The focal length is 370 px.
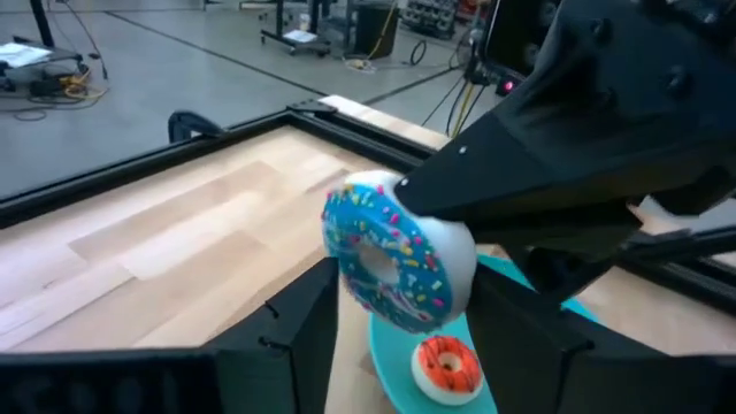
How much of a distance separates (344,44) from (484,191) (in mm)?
3909

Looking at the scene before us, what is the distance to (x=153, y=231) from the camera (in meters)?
0.36

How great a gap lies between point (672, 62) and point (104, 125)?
2.53 m

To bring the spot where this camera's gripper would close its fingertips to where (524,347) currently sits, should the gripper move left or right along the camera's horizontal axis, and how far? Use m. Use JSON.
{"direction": "right", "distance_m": 0.020}

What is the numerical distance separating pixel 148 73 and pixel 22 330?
316.8 centimetres

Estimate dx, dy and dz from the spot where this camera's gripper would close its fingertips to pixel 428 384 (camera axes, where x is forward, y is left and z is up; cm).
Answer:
(14.7, -2.9, -10.0)

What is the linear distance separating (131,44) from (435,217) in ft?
13.67

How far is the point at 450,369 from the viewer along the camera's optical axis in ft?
0.87

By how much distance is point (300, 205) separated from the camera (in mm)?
440

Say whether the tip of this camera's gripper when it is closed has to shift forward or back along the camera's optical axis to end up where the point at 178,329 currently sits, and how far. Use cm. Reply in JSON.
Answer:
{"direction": "forward", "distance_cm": 16.7}

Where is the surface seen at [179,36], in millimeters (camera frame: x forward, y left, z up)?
(3498, 1812, 1672)

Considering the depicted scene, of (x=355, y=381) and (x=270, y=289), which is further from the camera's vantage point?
(x=270, y=289)

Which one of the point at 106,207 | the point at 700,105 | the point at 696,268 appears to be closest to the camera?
the point at 700,105

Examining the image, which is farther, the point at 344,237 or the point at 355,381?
the point at 355,381

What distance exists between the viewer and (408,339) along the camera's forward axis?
29.4cm

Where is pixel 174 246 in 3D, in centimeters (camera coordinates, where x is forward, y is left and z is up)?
(34.9, 18.5, -3.2)

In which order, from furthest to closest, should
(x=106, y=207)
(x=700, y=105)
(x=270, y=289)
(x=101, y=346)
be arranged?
(x=106, y=207), (x=270, y=289), (x=101, y=346), (x=700, y=105)

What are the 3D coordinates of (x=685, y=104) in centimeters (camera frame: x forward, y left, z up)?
(8.1, -6.9, 2.4)

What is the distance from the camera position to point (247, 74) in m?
3.13

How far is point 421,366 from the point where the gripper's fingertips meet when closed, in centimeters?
18.3

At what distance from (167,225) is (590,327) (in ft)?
1.28

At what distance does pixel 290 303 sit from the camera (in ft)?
0.25

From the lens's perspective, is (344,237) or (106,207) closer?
(344,237)

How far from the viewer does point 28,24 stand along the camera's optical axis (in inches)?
110.88

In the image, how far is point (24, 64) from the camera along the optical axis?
218.1cm

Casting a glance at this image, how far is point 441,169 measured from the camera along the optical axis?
9.6 centimetres

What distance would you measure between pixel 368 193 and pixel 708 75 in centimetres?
7.9
